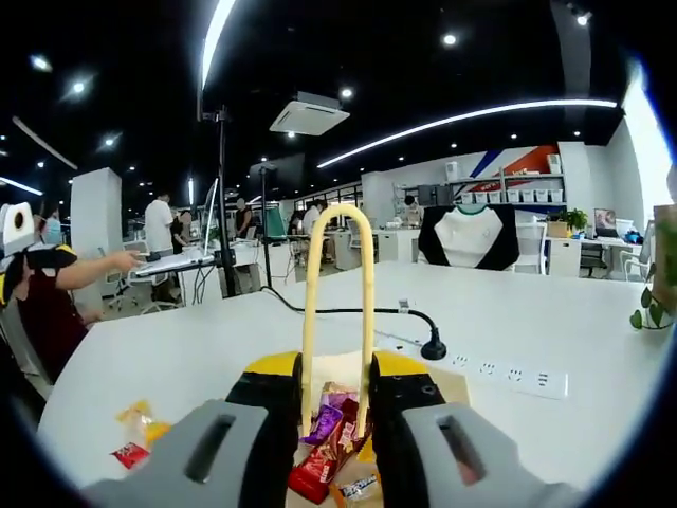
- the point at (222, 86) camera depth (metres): 1.9
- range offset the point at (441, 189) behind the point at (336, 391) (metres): 3.4
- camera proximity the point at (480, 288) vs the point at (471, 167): point at (480, 288)
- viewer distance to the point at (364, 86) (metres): 2.5
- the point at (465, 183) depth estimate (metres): 4.3
